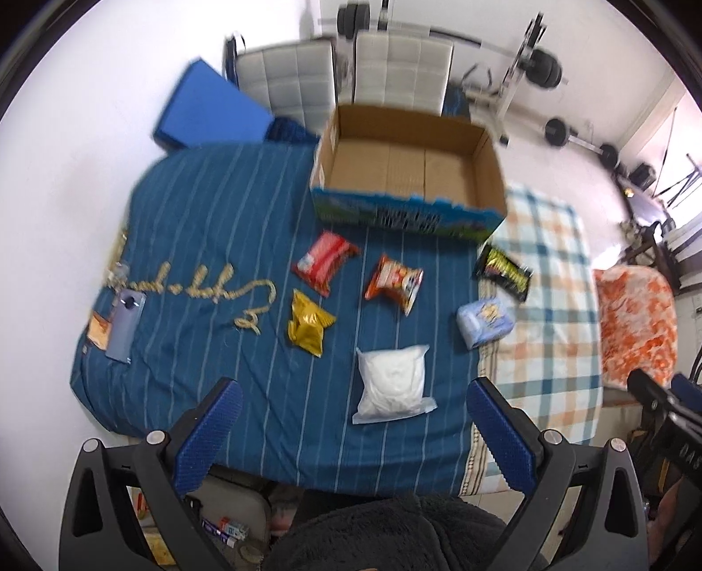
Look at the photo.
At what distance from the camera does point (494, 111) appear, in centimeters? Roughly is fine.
194 cm
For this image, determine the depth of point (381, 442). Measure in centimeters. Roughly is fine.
41 cm
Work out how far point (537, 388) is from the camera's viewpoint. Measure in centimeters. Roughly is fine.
44 cm
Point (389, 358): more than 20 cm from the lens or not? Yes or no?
Yes
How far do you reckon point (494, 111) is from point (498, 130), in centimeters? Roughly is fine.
29 cm
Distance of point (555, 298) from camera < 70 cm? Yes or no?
Yes
